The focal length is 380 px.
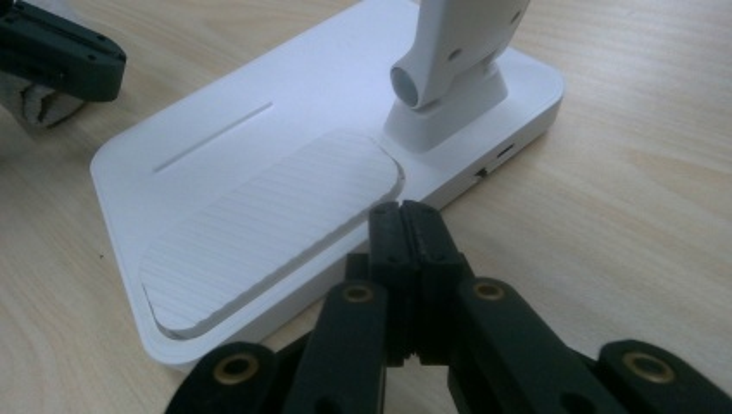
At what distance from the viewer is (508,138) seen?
0.134 metres

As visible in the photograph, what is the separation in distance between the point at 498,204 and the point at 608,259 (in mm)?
38

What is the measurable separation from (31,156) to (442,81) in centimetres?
21.0

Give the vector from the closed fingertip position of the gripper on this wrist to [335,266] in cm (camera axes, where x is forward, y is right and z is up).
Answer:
(0.3, -1.8, -1.2)

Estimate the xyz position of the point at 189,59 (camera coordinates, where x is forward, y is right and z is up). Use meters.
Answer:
(0.217, -0.102, 0.086)

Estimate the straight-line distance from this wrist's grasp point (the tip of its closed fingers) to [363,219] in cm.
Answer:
1.2

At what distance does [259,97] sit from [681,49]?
0.188m

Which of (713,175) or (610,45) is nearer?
(713,175)

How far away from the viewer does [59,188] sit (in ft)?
0.573

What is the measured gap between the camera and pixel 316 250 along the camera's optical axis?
11.4cm

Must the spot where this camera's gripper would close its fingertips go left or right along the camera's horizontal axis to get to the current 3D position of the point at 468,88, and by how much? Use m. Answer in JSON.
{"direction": "right", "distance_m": 0.026}

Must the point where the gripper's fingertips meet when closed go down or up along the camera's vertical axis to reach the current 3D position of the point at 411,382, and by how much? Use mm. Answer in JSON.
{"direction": "down", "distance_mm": 45}

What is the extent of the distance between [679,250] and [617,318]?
3.2 cm

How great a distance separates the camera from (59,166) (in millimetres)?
184

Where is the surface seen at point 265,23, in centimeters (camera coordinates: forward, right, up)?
(22.6, -6.1, 11.1)

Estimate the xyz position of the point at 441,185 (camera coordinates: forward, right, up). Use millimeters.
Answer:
(125, 25, 7)

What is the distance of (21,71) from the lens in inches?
6.16

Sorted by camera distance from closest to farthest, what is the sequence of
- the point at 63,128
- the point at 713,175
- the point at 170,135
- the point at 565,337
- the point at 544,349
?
the point at 544,349 → the point at 565,337 → the point at 713,175 → the point at 170,135 → the point at 63,128

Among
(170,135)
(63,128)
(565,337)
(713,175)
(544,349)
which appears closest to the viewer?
(544,349)

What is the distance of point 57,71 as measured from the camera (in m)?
0.161

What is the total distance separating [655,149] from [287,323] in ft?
0.479

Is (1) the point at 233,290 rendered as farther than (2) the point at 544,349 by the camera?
Yes

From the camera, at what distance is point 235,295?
108mm

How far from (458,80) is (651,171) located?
3.13 inches

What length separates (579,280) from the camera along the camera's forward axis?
0.117 metres

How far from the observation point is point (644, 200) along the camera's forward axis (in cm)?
12.9

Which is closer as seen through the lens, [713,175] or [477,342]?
[477,342]
